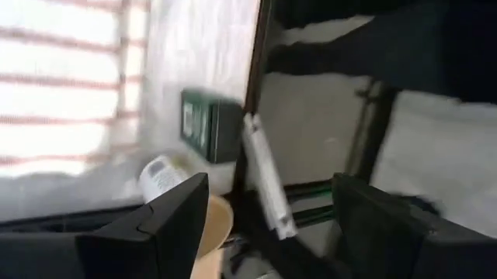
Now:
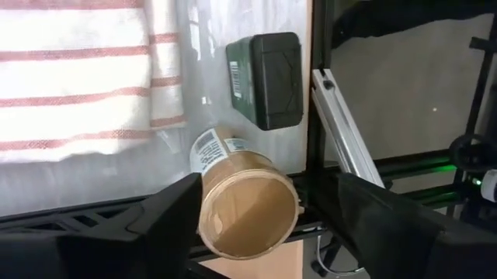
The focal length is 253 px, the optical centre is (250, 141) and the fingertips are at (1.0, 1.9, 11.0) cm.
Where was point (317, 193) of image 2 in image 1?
[239, 211]
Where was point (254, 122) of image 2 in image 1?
[203, 156]
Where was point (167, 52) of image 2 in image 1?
[133, 90]
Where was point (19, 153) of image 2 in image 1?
out of view
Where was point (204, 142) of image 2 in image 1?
[157, 169]
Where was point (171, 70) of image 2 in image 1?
[134, 106]
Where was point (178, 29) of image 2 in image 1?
[145, 73]
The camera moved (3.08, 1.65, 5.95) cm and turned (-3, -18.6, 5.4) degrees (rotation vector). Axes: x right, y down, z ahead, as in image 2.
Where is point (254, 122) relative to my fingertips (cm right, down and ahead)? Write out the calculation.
In image 1: (203, 156)
Lens distortion: small
With the camera's turn undone = (203, 156) rotated by (3, 18.6, -5.4) degrees = (287, 143)
Shift in x = 287 - 254 = 33 px
Pixels from centre = 287 - 250 = 37 px
Depth = (focal length * move right - pixels from centre * move ahead) / shift = (253 * 3.08 - 37 * 5.95) / 33 = (779.24 - 220.15) / 33 = 559.09 / 33 = 16.9 cm
Right of the camera = (x - centre x) * depth / focal length = (254 - 250) * 16.9 / 253 = 0.3 cm
Down from the camera = (y - centre y) * depth / focal length = (122 - 141) * 16.9 / 253 = -1.3 cm
From the fingertips = (right, down, depth) - fingertips = (0.3, -1.3, 16.9) - (1.0, 1.9, 11.0) = (-0.7, -3.2, 5.9) cm
If I closed now, would that point be between the fingertips? no
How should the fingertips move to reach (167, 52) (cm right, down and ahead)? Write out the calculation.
In image 1: (133, 90)
Lens distortion: small
With the camera's turn undone = (133, 90) rotated by (3, 18.6, -5.4) degrees = (217, 88)
Shift in x = 217 - 167 = 50 px
Pixels from centre = 217 - 250 = -33 px
Depth = (focal length * move right - pixels from centre * move ahead) / shift = (253 * 3.08 - (-33) * 5.95) / 50 = (779.24 - (-196.35)) / 50 = 975.59 / 50 = 19.5 cm
Right of the camera = (x - centre x) * depth / focal length = (167 - 250) * 19.5 / 253 = -6.4 cm
Down from the camera = (y - centre y) * depth / focal length = (52 - 141) * 19.5 / 253 = -6.9 cm
From the fingertips = (right, down, depth) - fingertips = (-6.4, -6.9, 19.5) - (1.0, 1.9, 11.0) = (-7.4, -8.8, 8.5) cm
If I closed now, would that point be between the fingertips? no
